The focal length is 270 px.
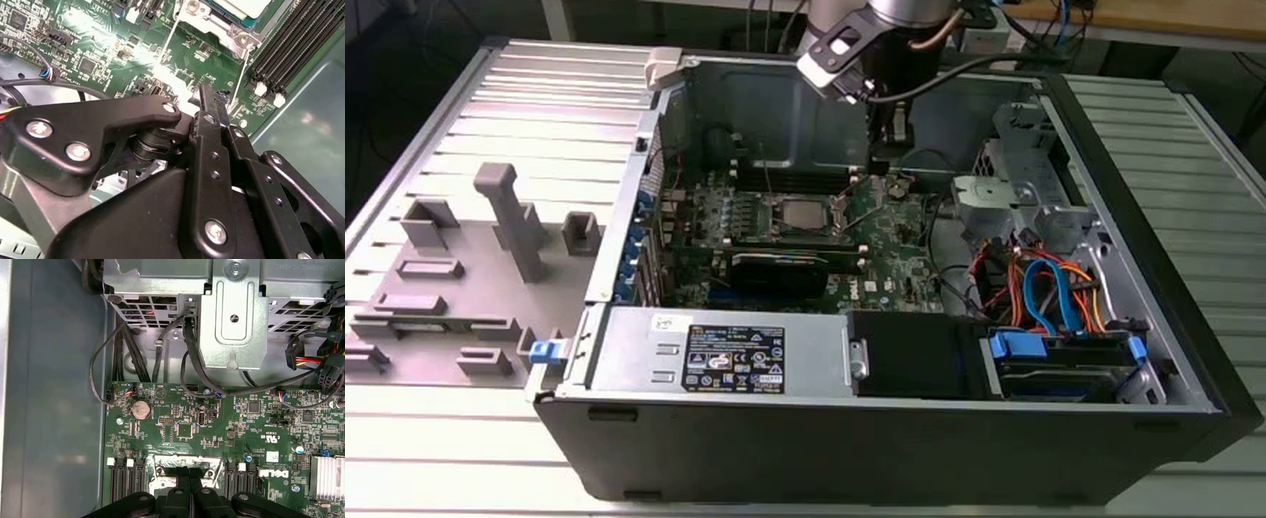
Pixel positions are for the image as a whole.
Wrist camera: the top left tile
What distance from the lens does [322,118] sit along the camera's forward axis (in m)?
0.191

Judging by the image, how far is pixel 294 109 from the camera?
0.734 feet

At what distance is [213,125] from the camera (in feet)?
0.388

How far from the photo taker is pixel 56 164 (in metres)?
0.065

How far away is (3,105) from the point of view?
262 millimetres

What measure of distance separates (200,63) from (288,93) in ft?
0.274

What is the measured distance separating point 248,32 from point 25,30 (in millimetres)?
172

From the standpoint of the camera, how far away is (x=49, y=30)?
0.209m

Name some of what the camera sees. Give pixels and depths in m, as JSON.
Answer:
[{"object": "cpu cover", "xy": [224, 30], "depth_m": 0.198}]

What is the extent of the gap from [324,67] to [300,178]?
0.462 feet

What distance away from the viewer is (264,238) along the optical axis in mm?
75

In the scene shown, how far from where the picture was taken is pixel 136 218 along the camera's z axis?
6.5 centimetres

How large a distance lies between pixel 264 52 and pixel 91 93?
14.8cm

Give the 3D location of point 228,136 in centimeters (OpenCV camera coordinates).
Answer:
(2.6, 0.3, 12.4)

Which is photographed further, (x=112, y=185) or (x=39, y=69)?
(x=39, y=69)

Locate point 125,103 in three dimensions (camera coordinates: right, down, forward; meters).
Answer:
(-0.017, -0.010, 0.101)

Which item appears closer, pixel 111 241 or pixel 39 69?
pixel 111 241

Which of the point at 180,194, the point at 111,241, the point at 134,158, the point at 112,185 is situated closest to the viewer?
the point at 111,241
